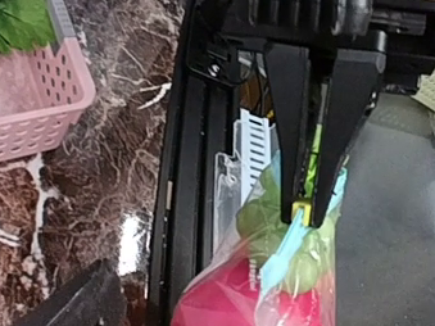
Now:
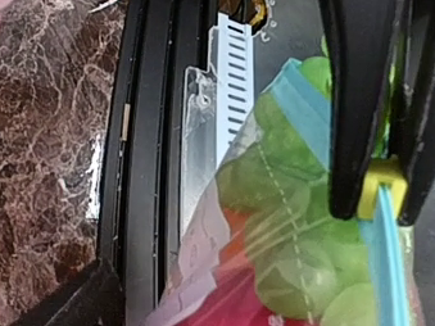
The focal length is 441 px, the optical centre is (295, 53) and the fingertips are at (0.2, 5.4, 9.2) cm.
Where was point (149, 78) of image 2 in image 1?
[187, 161]
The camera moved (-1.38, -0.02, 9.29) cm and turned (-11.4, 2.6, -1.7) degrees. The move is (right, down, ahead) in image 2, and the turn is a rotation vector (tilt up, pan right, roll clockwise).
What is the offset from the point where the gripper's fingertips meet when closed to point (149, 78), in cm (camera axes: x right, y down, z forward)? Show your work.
Same point in image 1: (187, 161)
Lens distortion: small
Without the rotation = (187, 161) rotated by (11.4, -2.6, 1.7) degrees = (167, 68)
Parallax in x = 167 - 149 = 18 px
Pixels from centre = 167 - 295 = -128 px
Depth = (focal length * move right - pixels from centre * move ahead) / parallax = (441 * (-1.38) - (-128) * 9.29) / 18 = (-608.58 - (-1189.12)) / 18 = 580.54 / 18 = 32.3 cm
Right of the camera ~ -11.1 cm
Down from the camera ~ 2.0 cm
From the fingertips = (right, down, depth) - fingertips = (-11.1, 2.0, 32.3) - (0.2, 5.4, 9.2) = (-11.3, -3.4, 23.1) cm
Between the fingers? no
